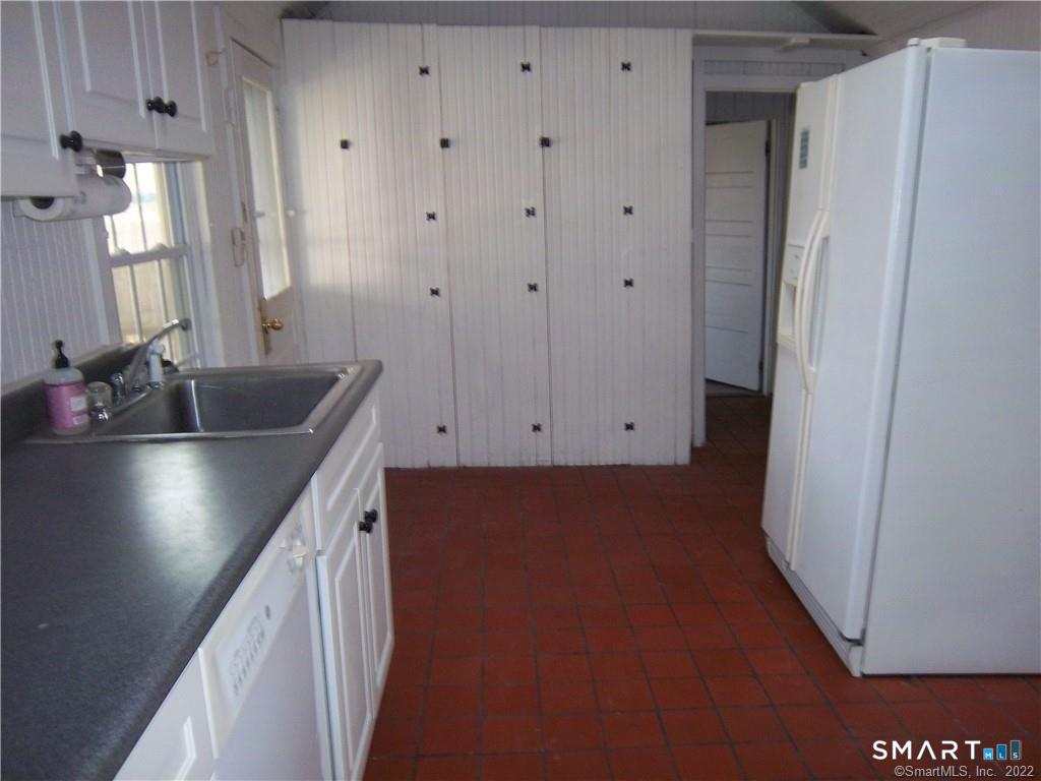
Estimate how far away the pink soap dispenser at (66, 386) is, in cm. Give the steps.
Endpoints: (58, 339), (73, 434)
Actual size ≈ 19.9 cm
Apparent size = √((73 - 58)² + (434 - 339)²) = 96 px
Focal length ≈ 840 px
Depth = focal length · actual size / apparent size = 840 · 19.9 / 96 = 174.1 cm
